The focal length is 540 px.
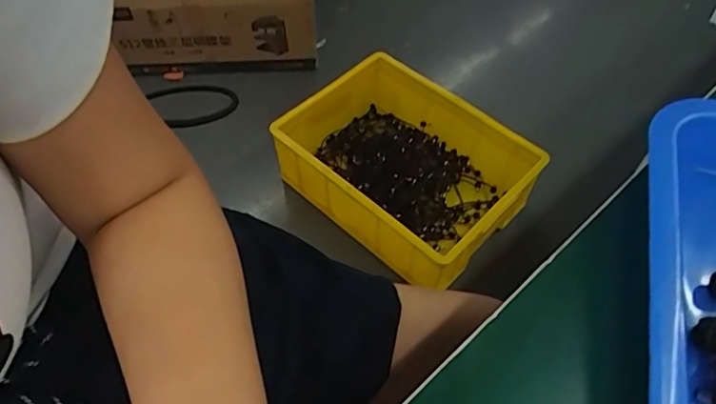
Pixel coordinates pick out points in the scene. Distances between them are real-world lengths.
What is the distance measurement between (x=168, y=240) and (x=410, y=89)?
42.14 inches

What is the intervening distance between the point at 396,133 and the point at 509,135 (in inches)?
11.22

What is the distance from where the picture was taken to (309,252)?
1.673 feet

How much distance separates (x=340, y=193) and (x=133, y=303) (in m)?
0.830

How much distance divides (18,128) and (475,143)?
3.565 ft

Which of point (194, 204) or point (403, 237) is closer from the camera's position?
point (194, 204)

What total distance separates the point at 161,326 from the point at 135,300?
0.020 metres

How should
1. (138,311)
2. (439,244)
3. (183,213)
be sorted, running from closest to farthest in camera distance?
1. (138,311)
2. (183,213)
3. (439,244)

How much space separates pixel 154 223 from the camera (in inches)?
9.58

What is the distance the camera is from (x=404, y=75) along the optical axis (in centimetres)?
123.6

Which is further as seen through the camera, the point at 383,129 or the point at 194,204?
the point at 383,129

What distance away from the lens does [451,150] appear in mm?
1251

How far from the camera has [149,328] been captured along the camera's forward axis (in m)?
0.222

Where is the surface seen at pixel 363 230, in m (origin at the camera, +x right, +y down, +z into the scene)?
(0.011, 0.058, 1.101)

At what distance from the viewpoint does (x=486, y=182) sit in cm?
121.0

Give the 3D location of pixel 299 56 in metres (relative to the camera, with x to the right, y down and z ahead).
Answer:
(-0.156, -0.388, 1.432)

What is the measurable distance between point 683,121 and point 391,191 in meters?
0.909

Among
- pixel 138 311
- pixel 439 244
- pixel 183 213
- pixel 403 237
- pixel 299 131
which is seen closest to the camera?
pixel 138 311

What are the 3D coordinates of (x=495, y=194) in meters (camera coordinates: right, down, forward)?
(0.303, -0.016, 1.183)

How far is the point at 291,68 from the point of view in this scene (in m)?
1.445

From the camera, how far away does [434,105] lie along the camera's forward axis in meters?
1.235

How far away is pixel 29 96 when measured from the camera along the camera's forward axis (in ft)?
0.622

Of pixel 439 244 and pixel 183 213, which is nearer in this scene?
pixel 183 213
